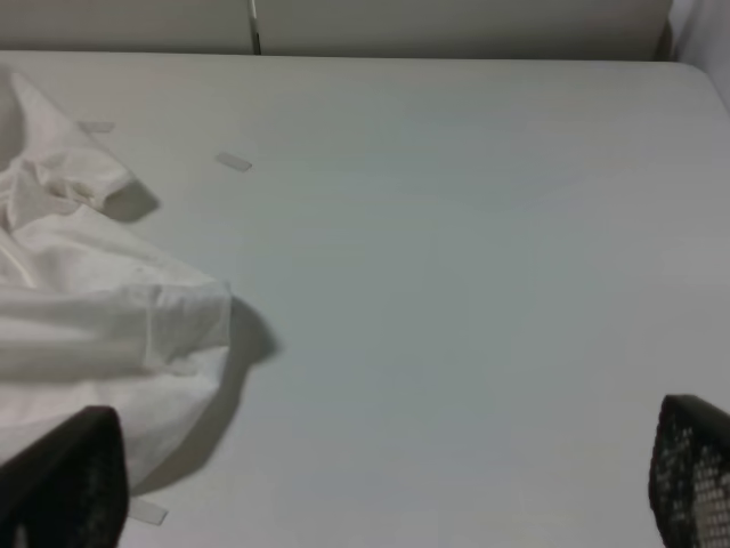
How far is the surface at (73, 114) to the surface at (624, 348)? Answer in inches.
19.3 in.

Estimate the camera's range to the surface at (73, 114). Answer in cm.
61.2 cm.

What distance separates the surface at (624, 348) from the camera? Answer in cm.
45.2 cm.

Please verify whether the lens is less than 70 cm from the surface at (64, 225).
Yes.

